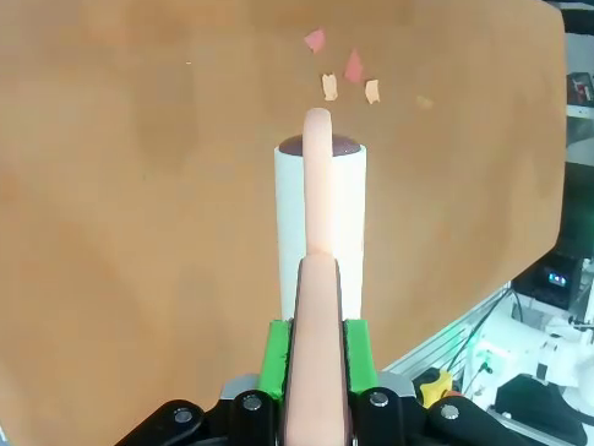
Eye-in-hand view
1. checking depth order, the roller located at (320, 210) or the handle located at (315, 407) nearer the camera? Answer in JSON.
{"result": "handle"}
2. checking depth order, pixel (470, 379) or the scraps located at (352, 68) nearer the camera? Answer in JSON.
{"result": "scraps located at (352, 68)"}
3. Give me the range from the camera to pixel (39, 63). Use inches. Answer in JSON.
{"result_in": 11.1}
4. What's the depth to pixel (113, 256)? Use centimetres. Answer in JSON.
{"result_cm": 34.8}
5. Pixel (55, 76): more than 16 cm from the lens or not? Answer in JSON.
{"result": true}
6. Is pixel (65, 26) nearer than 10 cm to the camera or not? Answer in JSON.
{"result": false}
